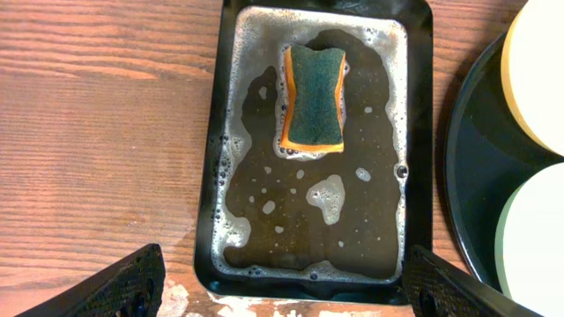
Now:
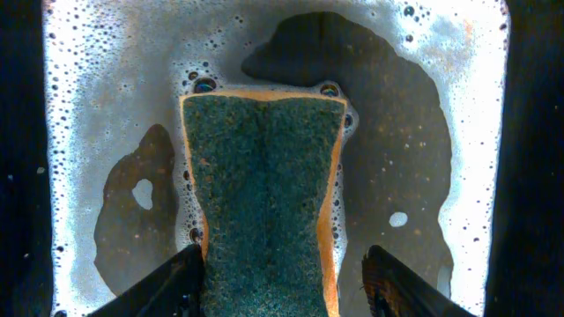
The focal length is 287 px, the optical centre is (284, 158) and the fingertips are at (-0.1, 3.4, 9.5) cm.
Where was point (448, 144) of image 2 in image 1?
[387, 80]
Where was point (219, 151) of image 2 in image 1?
[302, 62]
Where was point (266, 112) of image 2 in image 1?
[318, 53]
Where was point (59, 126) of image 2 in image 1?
[234, 63]
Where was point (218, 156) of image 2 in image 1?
[302, 64]
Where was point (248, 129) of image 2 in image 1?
[312, 56]
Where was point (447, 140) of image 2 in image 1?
[386, 78]
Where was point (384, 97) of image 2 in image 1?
[360, 61]
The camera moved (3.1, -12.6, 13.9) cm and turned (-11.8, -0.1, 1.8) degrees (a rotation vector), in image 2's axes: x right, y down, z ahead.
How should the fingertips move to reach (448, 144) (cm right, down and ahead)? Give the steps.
Match in image 1: (387, 80)
Lens distortion: small
With the camera's turn undone = (387, 80) rotated by (11.8, 0.1, -1.8) degrees = (393, 8)
Shift in y = 8 - 144 = -136 px
Pixels from centre = 8 - 158 = -150 px
Depth = (focal length * move down - pixels from centre * move ahead) / shift = (287 * (-12.6) - (-150) * 13.9) / (-136) = (-3616.2 - (-2085)) / (-136) = -1531.2 / (-136) = 11.3 cm
Right of the camera = (x - centre x) * depth / focal length = (448 - 284) * 11.3 / 287 = 6.5 cm
Down from the camera = (y - centre y) * depth / focal length = (144 - 158) * 11.3 / 287 = -0.6 cm
From the fingertips = (right, down, depth) - fingertips = (6.5, -0.6, 11.3) - (-0.1, 3.4, 9.5) = (6.6, -4.0, 1.8) cm
Would closing now pinch that exact spot? no
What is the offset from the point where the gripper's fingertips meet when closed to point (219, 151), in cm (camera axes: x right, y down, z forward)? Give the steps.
Match in image 1: (302, 62)
Lens distortion: small
With the camera's turn undone = (302, 62) rotated by (11.8, 0.1, -1.8) degrees = (300, -10)
Shift in y = -10 - 151 = -161 px
Pixels from centre = -10 - 158 = -168 px
Depth = (focal length * move down - pixels from centre * move ahead) / shift = (287 * (-12.6) - (-168) * 13.9) / (-161) = (-3616.2 - (-2335.2)) / (-161) = -1281 / (-161) = 8.0 cm
Right of the camera = (x - centre x) * depth / focal length = (219 - 284) * 8.0 / 287 = -1.8 cm
Down from the camera = (y - centre y) * depth / focal length = (151 - 158) * 8.0 / 287 = -0.2 cm
From the fingertips = (right, down, depth) - fingertips = (-1.8, -0.2, 8.0) - (-0.1, 3.4, 9.5) = (-1.7, -3.6, -1.5) cm
Would closing now pinch that exact spot? no
